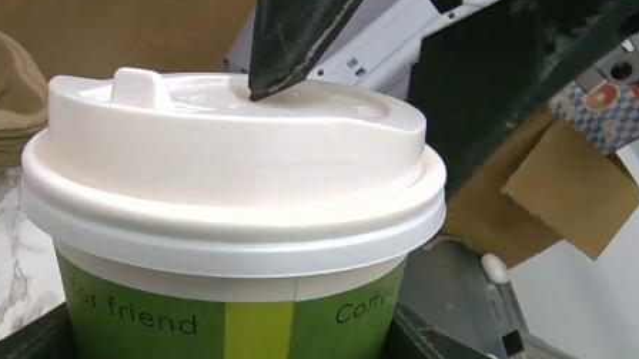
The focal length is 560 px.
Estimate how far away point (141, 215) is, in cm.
8.4
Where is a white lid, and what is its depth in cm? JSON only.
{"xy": [167, 173], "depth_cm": 8.5}
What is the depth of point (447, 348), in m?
0.104
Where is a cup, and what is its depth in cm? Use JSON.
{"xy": [234, 234], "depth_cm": 8.3}
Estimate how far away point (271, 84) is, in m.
0.122
